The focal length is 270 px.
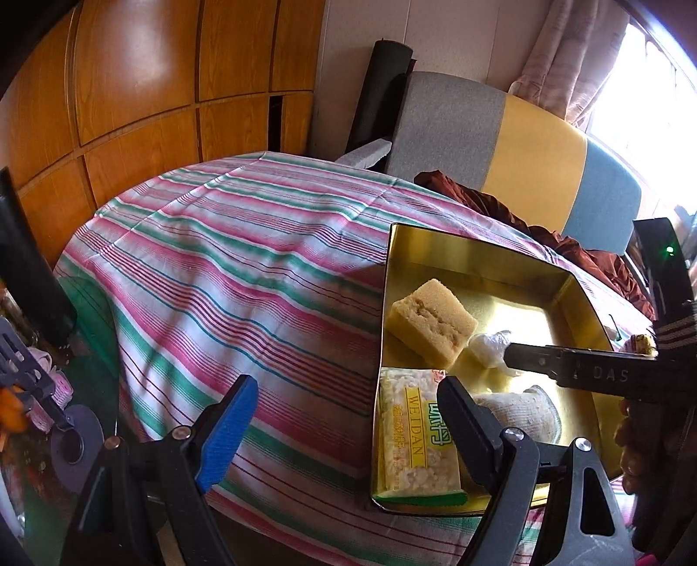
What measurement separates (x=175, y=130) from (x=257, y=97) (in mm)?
384

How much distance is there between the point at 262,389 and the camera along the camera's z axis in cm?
19.0

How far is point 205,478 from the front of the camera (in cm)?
5.8

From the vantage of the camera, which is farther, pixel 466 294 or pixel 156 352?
pixel 466 294

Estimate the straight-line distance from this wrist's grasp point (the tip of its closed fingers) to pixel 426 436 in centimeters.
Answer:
7.4

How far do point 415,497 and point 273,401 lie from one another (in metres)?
0.12

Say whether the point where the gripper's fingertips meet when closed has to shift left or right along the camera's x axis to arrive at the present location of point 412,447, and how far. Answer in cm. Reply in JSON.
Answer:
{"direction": "right", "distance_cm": 4.1}

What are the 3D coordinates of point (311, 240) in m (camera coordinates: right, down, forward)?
(-0.043, -0.078, 0.320)

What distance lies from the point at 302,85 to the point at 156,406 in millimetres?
1328

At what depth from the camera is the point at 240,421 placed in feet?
0.30

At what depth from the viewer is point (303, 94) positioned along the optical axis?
939mm

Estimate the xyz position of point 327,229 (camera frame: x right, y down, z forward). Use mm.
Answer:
(-25, -99, 342)

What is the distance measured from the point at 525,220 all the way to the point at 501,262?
754 millimetres

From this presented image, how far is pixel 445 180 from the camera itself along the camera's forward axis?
508 millimetres

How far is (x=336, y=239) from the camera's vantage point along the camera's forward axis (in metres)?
0.34

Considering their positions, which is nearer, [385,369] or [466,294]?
[385,369]

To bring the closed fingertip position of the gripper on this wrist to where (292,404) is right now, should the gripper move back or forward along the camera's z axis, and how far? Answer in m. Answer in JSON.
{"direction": "forward", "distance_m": 0.054}

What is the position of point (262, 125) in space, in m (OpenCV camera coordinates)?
(-0.329, -0.704, 0.839)

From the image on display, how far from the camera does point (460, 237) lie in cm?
28.3

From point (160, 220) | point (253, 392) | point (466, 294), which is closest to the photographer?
point (253, 392)

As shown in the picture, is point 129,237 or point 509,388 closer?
point 509,388

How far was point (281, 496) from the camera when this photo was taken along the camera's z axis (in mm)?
137

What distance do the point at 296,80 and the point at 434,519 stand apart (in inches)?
54.17

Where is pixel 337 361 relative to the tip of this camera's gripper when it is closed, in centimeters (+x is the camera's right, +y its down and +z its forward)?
(-0.7, 1.2, 8.5)

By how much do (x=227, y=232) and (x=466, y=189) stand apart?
1.780 ft

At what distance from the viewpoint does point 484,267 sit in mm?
305

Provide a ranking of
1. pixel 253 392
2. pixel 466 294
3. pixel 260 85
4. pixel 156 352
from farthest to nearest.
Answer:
pixel 260 85
pixel 466 294
pixel 156 352
pixel 253 392
